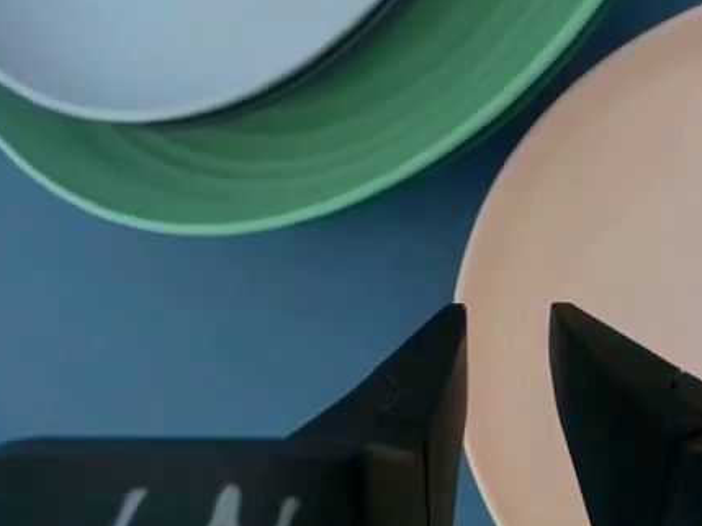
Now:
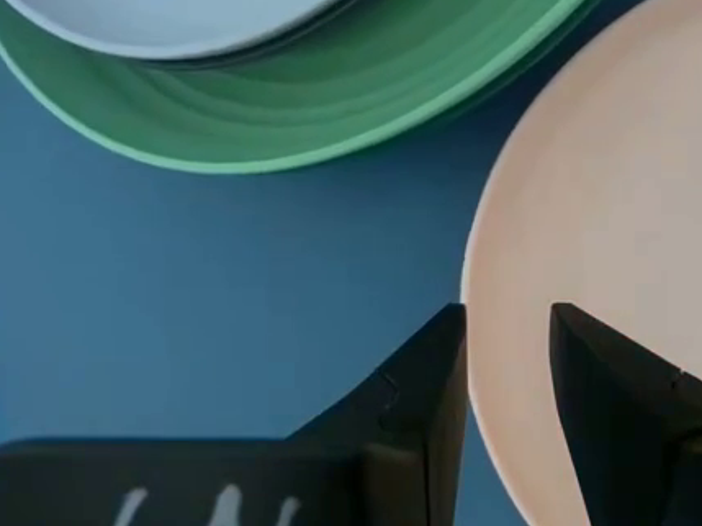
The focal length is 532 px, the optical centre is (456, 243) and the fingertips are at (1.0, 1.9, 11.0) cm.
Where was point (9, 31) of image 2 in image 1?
out of view
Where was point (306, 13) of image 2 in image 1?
[302, 62]
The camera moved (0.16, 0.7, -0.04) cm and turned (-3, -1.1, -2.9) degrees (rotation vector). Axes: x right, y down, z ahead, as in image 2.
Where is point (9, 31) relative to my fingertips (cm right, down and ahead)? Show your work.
Same point in image 1: out of view, so can't triangulate
Estimated depth ≈ 16.9 cm
Right of the camera ≈ -14.4 cm
Down from the camera ≈ -6.8 cm
From the fingertips = (right, down, depth) − fingertips = (-14.4, -6.8, 16.9) − (1.0, 1.9, 11.0) = (-15.4, -8.7, 5.9) cm
Between the fingers? no
